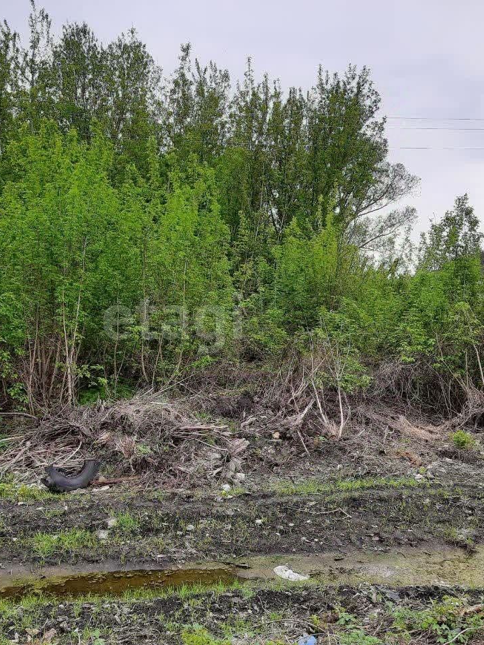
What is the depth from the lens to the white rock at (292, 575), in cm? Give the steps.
Edge pixels: (275, 567), (303, 580)
True span parallel to the image plane ≈ 24.4 cm
Apparent span = √((303 − 275)² + (580 − 567)²) = 31 px
Focal length ≈ 480 px
Depth = focal length × true span ÷ apparent span = 480 × 24.4 ÷ 31 = 377.8 cm
